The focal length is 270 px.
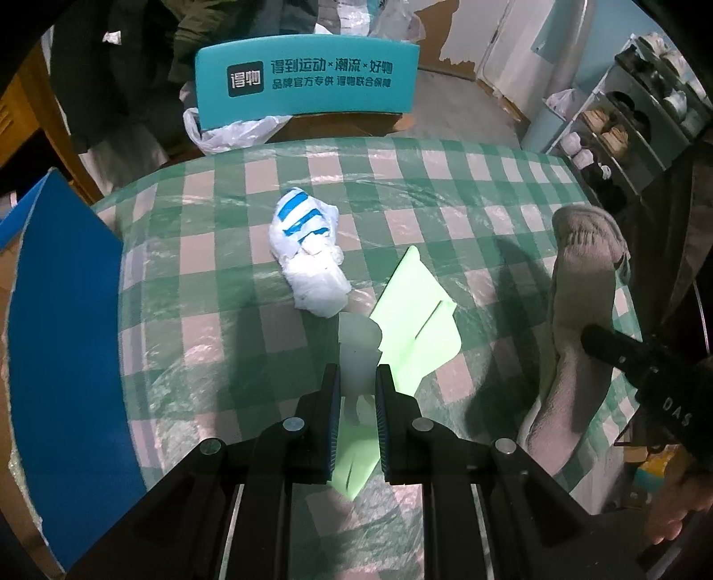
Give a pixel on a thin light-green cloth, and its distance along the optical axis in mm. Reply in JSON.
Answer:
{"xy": [415, 321], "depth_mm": 211}

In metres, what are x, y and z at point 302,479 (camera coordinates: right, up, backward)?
(-0.015, -0.050, -0.063)

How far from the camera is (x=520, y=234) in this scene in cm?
26.4

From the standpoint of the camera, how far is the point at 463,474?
2.19 inches

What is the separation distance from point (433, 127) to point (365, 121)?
2.212 ft

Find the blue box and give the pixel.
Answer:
(58,339)

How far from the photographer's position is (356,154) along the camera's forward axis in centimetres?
24.2

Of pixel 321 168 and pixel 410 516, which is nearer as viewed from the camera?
pixel 410 516

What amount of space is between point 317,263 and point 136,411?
0.561ft

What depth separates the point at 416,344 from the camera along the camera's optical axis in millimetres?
205

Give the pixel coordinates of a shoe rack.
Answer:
[624, 121]

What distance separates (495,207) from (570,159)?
0.969 meters

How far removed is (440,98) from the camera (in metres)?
1.005

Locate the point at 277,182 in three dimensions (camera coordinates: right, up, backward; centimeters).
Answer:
(-7.0, 10.7, -22.3)

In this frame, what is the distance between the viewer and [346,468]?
0.162 metres

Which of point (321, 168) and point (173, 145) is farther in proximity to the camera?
point (173, 145)

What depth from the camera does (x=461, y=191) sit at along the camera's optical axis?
0.261m

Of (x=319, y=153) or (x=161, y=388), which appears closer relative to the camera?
(x=161, y=388)

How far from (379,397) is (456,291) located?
6.32 inches

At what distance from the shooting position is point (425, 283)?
22.5 cm
